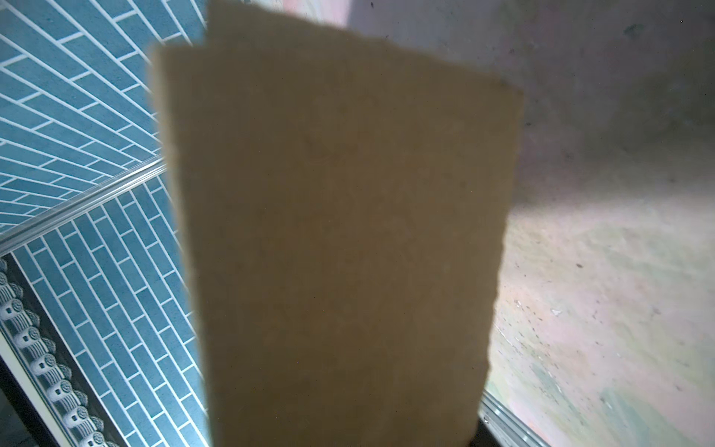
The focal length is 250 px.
Which one's nearer, the surface at <658, 88> or the surface at <510, 297>?
A. the surface at <658, 88>
B. the surface at <510, 297>
Answer: A
Which one's nearer, the surface at <87, 263> or the surface at <641, 349>?
A. the surface at <641, 349>
B. the surface at <87, 263>
Answer: A
Given 20 cm, is the surface at <601, 129> nearer the camera than that?
A. Yes
B. No
Answer: A
